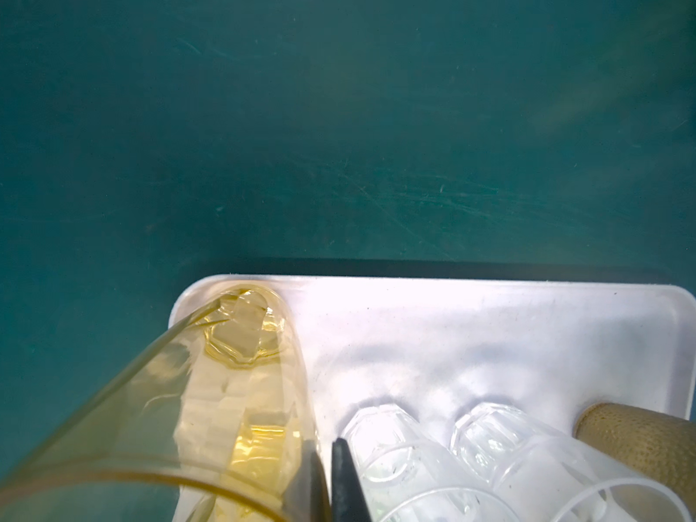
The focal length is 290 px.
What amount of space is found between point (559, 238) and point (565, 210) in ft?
0.060

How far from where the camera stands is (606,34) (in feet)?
0.752

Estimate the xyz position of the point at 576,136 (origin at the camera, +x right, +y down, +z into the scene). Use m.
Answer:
(0.156, -0.079, 0.228)

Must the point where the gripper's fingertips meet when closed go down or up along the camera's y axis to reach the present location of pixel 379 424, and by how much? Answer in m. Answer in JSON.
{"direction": "down", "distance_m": 0.049}

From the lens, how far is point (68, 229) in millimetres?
162

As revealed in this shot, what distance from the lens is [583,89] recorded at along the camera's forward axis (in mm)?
228

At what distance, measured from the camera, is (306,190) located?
7.51 inches

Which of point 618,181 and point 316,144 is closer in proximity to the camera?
point 316,144

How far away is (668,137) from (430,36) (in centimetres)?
18.6

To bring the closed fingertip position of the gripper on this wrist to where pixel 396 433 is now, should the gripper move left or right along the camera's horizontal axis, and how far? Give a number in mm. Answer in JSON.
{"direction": "right", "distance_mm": 43}

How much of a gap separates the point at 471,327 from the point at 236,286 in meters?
0.164

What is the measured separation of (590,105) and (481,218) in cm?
10.5

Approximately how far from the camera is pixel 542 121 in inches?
8.76

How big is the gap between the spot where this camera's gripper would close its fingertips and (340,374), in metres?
0.108

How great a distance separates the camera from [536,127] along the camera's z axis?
0.222 m

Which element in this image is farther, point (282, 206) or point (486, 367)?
point (486, 367)

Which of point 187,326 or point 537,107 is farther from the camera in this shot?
point 537,107

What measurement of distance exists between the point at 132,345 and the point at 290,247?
0.117 metres

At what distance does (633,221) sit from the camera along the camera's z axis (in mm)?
240

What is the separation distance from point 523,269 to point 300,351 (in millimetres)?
168

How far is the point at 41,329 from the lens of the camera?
0.160 m

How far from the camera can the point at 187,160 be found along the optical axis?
0.175 meters

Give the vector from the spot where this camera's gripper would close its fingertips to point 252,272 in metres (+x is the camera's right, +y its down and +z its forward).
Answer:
(-0.053, -0.051, 0.096)

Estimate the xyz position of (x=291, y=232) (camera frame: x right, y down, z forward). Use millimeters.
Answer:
(-38, -16, 190)

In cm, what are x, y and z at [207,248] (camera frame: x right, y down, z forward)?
(-9.0, -0.7, 17.9)
